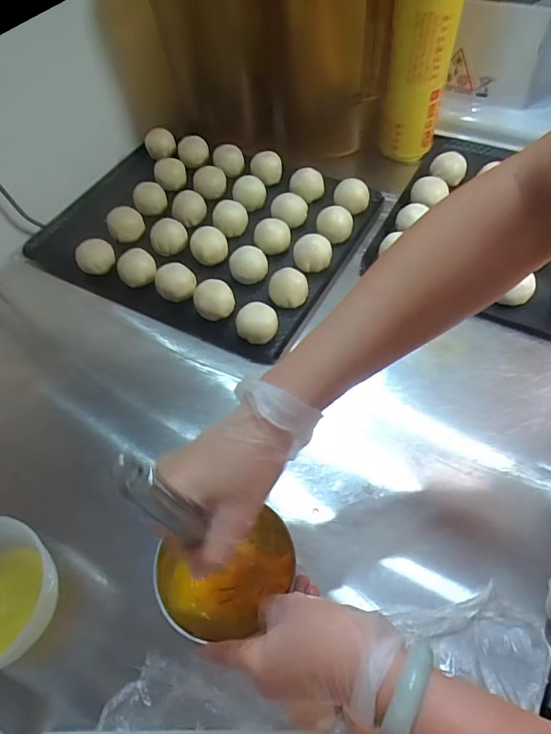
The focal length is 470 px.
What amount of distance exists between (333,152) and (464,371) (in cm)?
49.6

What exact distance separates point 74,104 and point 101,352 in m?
0.485

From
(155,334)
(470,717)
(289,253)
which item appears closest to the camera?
(470,717)

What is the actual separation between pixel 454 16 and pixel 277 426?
2.224 ft

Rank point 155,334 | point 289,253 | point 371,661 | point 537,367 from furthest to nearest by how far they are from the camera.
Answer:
point 289,253, point 155,334, point 537,367, point 371,661

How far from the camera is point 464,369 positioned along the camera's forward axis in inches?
21.15

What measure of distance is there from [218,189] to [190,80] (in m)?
0.238

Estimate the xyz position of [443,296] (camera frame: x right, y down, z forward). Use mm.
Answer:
(106, -45, 296)

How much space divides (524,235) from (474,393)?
10.70 inches

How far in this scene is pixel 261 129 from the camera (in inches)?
33.80

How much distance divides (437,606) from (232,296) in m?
0.412

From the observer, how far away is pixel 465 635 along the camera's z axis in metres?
0.392

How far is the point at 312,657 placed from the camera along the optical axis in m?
0.294

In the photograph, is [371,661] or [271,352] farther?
[271,352]

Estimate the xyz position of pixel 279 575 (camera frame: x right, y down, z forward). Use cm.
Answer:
(0.3, 17.0, 38.2)

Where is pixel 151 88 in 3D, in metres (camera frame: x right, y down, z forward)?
(-0.231, -0.519, 0.874)

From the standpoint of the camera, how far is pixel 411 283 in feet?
0.972

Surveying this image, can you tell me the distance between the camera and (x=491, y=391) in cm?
52.3

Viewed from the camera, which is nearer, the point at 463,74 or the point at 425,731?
the point at 425,731

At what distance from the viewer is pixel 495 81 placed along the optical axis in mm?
750

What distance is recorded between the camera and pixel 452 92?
0.793 m

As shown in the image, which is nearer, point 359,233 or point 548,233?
point 548,233

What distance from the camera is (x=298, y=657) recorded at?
11.74 inches
